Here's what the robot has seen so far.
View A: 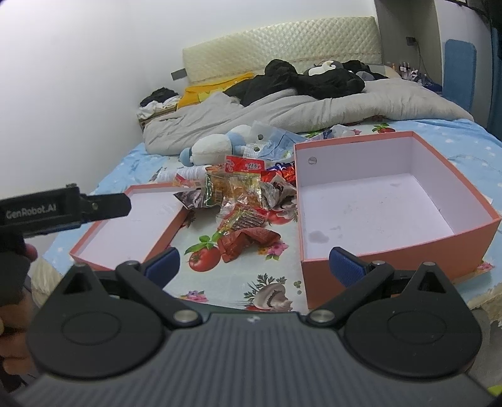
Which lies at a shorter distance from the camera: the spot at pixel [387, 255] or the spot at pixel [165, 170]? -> The spot at pixel [387, 255]
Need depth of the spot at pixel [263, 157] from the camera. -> 69 cm
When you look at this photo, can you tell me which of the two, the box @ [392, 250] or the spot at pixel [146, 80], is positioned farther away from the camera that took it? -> The spot at pixel [146, 80]
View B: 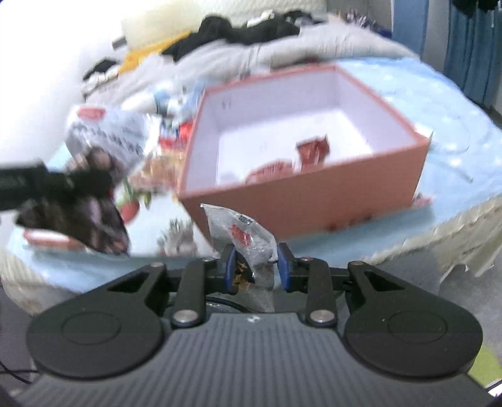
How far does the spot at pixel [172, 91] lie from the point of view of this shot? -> 65 cm
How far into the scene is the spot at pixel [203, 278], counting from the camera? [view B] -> 8 cm
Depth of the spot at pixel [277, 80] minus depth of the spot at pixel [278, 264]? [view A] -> 65 cm
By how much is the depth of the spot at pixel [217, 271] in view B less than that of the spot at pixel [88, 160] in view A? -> 128 cm
